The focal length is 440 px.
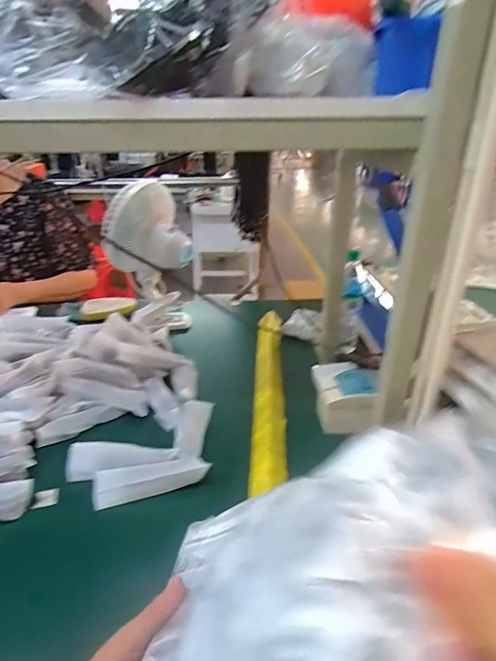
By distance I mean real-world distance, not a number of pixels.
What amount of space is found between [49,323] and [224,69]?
0.733 m

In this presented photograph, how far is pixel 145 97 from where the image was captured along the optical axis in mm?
452

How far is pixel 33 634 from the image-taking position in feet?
2.291

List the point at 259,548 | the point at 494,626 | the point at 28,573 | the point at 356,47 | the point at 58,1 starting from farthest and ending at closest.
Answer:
the point at 28,573, the point at 356,47, the point at 58,1, the point at 259,548, the point at 494,626

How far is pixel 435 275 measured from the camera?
0.525 metres

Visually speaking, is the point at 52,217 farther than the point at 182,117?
Yes

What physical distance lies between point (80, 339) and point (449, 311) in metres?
0.659

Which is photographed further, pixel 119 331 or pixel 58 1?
pixel 119 331

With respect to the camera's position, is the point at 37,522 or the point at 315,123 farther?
the point at 37,522

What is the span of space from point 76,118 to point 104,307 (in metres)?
0.730

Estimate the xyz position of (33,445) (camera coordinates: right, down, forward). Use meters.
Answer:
(-0.343, 0.185, 0.676)

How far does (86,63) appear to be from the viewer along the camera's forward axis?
47.1 centimetres

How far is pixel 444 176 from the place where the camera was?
1.591 feet

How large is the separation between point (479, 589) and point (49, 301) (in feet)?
4.291

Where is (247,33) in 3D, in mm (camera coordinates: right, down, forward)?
(-2, -281, 429)

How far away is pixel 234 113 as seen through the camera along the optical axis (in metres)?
0.453

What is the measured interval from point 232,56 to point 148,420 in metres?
0.559

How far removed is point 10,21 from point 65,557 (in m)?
0.777

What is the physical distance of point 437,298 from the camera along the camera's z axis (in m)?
0.532

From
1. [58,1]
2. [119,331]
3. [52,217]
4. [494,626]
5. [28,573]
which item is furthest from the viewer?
[52,217]

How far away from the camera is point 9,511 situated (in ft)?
1.831

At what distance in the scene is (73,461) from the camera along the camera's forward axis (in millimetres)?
617

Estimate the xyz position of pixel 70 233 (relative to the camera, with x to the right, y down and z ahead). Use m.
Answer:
(-0.522, -0.280, 1.269)
